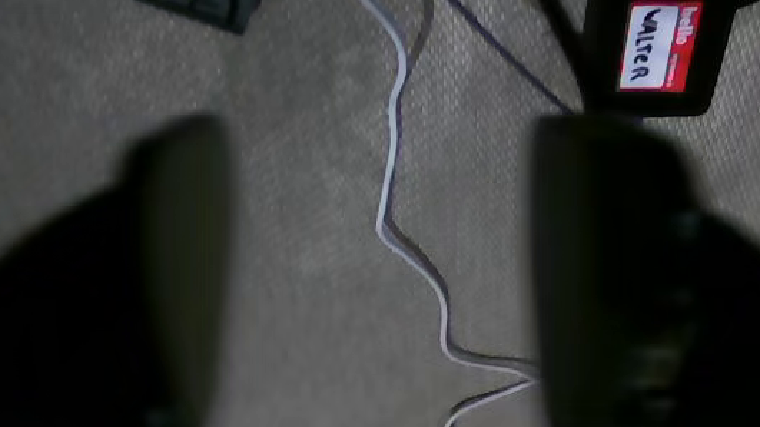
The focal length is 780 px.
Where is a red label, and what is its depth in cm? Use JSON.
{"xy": [660, 32], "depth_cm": 56.6}
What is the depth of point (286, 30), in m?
0.646
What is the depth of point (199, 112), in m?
0.703
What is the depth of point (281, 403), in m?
0.977
